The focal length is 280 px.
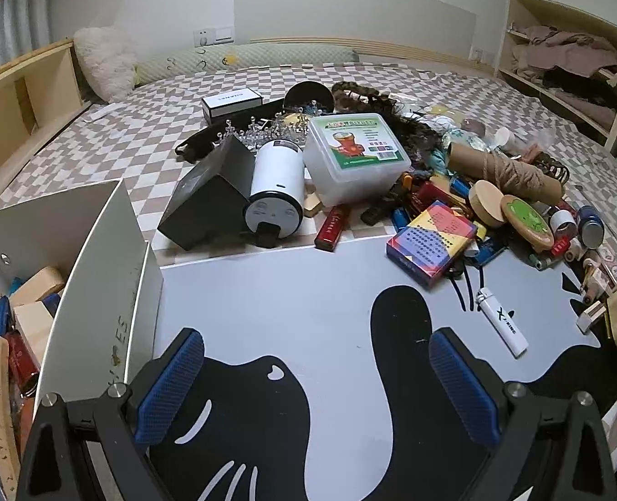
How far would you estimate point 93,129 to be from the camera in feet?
1.758

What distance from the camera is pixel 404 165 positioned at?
0.947ft

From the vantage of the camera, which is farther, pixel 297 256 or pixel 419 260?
pixel 297 256

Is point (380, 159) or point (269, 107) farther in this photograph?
point (269, 107)

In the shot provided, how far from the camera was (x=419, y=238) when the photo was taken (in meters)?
0.264

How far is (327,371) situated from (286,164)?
0.715 ft

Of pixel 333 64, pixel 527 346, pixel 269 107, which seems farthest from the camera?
pixel 333 64

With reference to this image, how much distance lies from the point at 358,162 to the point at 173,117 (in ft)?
1.738

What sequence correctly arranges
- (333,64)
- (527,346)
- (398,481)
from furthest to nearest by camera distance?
(333,64) > (527,346) > (398,481)

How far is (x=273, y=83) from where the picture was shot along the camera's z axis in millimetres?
744

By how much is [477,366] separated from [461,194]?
0.315m

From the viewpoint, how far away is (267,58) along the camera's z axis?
0.876m

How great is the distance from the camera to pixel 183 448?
0.150 meters

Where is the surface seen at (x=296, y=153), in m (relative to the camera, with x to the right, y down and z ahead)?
(-0.016, -0.121, 0.332)

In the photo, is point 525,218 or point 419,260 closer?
point 419,260

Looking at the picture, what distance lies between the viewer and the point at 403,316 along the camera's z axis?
232 mm

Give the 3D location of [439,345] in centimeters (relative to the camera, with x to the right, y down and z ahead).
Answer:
(5.2, 3.8, 9.8)

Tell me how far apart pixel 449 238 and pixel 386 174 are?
0.316 ft

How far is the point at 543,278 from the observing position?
0.842 ft

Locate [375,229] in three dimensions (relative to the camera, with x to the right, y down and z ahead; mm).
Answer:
(76, -24, 313)

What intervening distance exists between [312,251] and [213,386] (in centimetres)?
16.3

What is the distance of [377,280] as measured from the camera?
261 millimetres

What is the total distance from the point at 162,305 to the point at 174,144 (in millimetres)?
369
